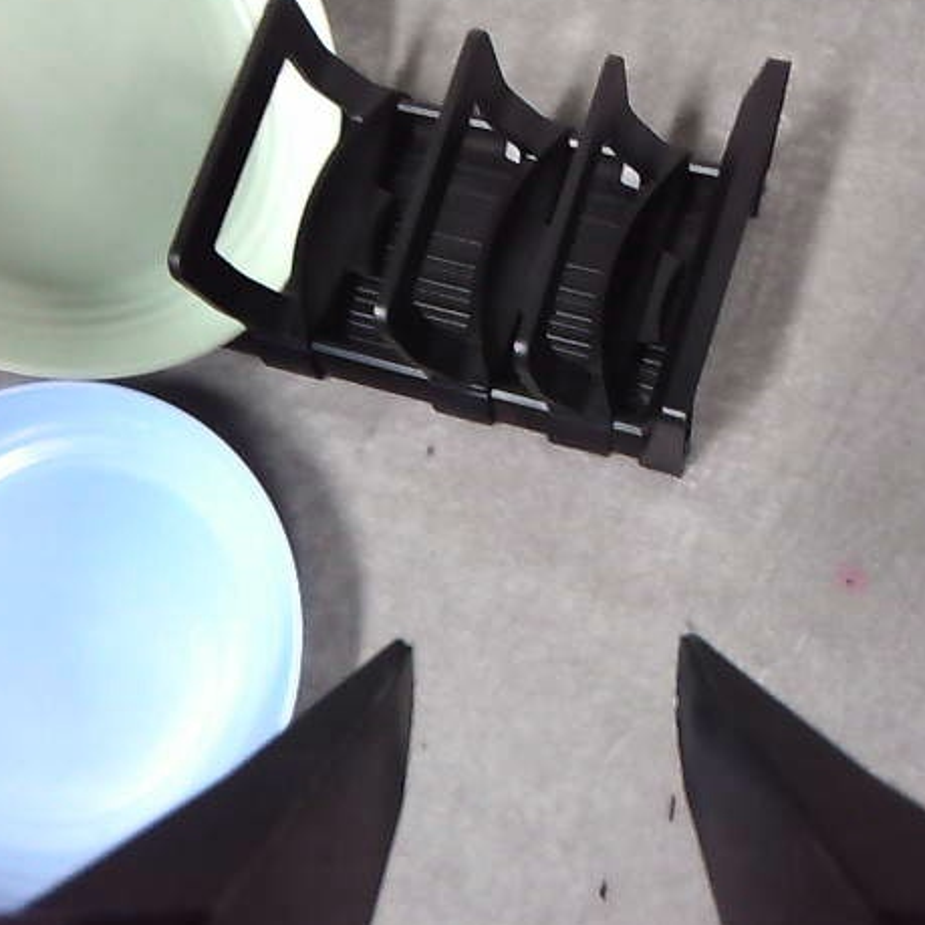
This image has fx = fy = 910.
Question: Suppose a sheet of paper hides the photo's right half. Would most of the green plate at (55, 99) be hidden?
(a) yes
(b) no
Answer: b

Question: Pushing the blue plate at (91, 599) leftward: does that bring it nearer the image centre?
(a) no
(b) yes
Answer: a

